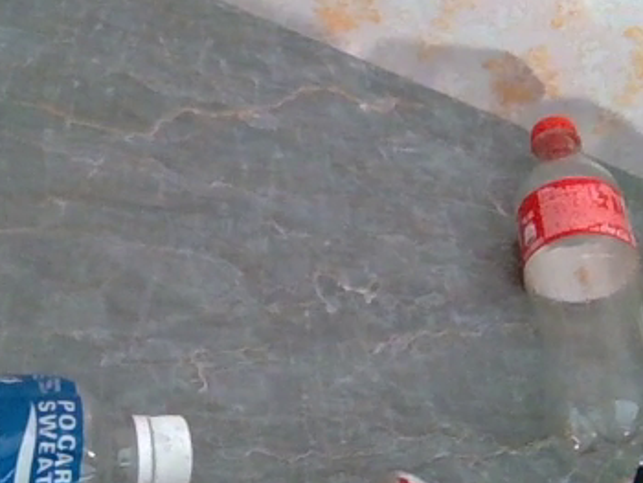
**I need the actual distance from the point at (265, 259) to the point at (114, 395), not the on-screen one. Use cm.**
Estimated: 11.7 cm.

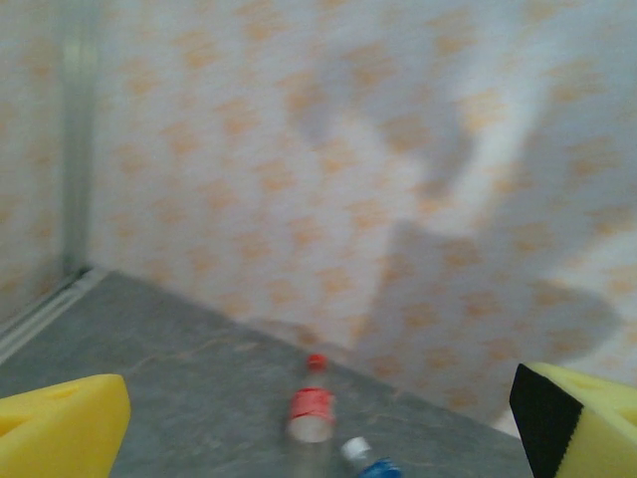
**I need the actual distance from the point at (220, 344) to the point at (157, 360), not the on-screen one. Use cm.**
Estimated: 10.2 cm.

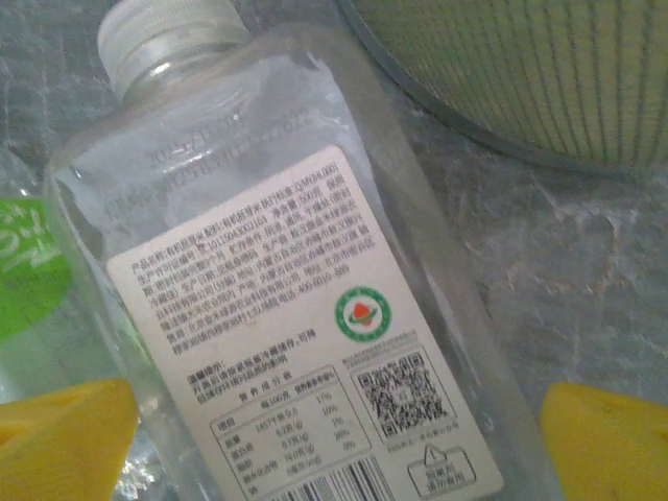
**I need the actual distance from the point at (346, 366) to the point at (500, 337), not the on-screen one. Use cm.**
Estimated: 7.4 cm.

